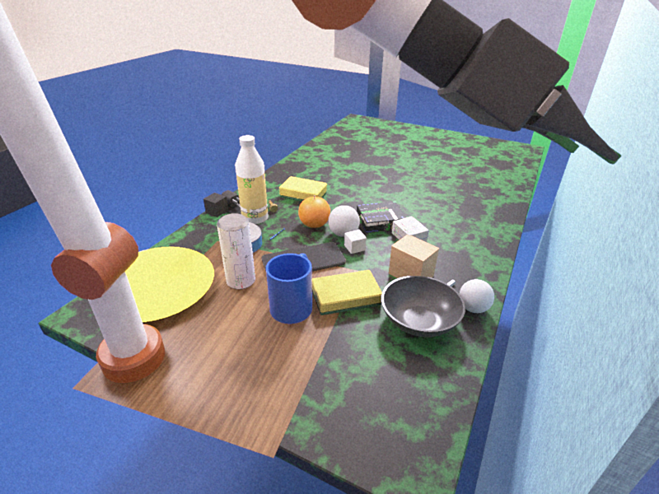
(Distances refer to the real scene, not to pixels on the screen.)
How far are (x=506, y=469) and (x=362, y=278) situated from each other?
16.29 inches

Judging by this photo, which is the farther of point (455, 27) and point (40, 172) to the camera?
point (40, 172)

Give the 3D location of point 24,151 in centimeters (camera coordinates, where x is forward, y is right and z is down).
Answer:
(43.6, -30.9, -9.7)

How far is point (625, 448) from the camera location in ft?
0.936

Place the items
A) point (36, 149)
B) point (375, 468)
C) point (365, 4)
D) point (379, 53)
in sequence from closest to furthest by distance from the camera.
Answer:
point (365, 4)
point (36, 149)
point (375, 468)
point (379, 53)

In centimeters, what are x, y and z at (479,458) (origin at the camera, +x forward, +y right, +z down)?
(125.5, 43.6, 61.6)

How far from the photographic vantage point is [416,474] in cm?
51.4

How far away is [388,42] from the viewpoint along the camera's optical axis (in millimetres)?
333

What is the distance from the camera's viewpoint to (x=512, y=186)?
1139 millimetres

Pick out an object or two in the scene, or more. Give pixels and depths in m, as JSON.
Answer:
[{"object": "bowl", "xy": [422, 305], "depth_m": 0.750}, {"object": "ball", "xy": [477, 295], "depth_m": 0.709}, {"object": "box", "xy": [409, 228], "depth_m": 0.905}, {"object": "can", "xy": [236, 250], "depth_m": 0.732}]

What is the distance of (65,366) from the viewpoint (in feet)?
4.946

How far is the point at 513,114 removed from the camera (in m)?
0.292

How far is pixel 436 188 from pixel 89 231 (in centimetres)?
85.0

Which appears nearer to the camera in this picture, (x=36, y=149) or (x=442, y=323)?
(x=36, y=149)

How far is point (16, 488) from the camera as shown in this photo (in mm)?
1170

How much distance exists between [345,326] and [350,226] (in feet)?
0.825

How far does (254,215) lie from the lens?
0.959 meters

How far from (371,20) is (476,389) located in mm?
506
